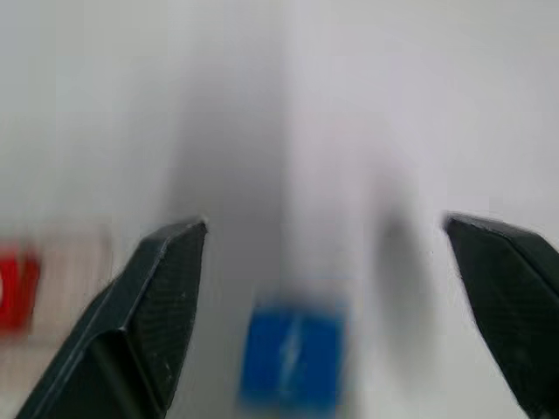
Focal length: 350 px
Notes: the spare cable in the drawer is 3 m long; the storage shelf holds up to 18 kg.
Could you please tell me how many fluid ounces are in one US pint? 16 US fluid ounces
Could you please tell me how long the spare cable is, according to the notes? 3 m
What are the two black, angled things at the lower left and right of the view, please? Gripper fingers
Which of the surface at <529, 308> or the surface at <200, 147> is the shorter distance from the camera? the surface at <529, 308>
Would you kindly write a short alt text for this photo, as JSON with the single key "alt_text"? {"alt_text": "A blurry close-up of a pale surface with a blue blocky object near the bottom and a red object at the left."}
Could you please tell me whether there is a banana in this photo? No, there isn't.
